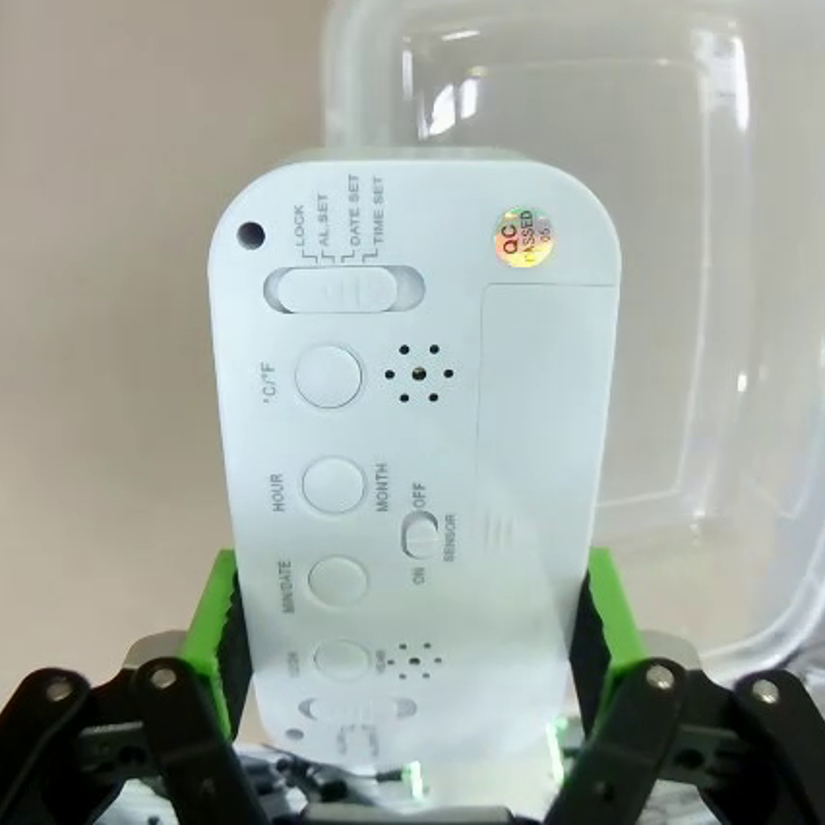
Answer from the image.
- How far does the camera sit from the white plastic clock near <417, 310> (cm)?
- 10.4 cm
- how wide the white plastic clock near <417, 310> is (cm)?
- 6.2 cm
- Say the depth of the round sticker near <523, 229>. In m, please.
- 0.100 m
